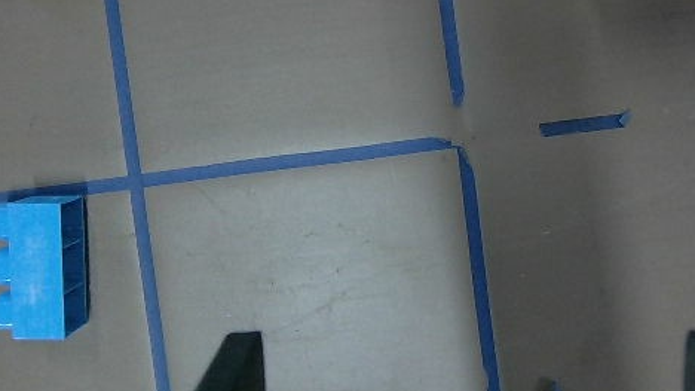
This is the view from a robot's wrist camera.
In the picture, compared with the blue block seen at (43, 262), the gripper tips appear lower.
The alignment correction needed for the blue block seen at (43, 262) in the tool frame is 27.7 cm left and 9.2 cm down.
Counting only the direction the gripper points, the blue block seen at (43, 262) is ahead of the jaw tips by 30.2 cm.
